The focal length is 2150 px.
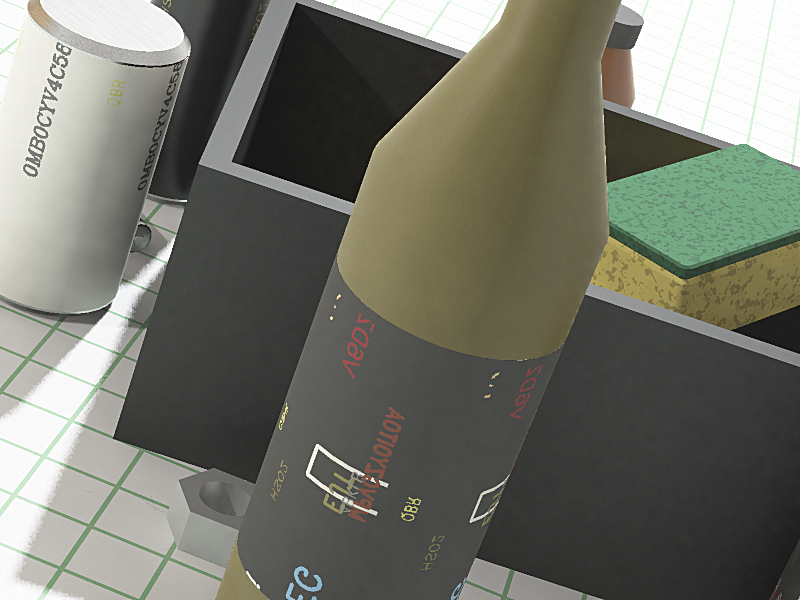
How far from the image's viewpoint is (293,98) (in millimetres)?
948

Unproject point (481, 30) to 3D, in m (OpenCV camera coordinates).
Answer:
(0.051, -0.168, 1.337)

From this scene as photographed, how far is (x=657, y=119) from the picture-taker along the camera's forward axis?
37.26 inches

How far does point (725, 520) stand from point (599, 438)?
2.31 inches

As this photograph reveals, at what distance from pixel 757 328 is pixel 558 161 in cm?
38.2

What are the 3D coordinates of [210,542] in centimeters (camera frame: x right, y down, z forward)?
(-6.7, 8.6, 76.0)

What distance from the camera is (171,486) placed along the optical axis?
0.797 metres

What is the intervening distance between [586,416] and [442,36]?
1.824ft

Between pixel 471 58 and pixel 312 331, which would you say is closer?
pixel 471 58

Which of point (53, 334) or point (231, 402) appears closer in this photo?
point (231, 402)

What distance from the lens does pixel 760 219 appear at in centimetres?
85.7

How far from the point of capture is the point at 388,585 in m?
0.674

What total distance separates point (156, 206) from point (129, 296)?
0.295 ft

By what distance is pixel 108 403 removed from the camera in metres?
0.832

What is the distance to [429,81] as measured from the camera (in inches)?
36.95

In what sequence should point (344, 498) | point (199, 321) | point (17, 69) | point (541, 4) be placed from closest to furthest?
1. point (541, 4)
2. point (344, 498)
3. point (199, 321)
4. point (17, 69)

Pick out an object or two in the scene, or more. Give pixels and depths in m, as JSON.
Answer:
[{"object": "nut", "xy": [209, 514], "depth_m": 0.758}]

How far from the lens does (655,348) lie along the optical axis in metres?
0.775
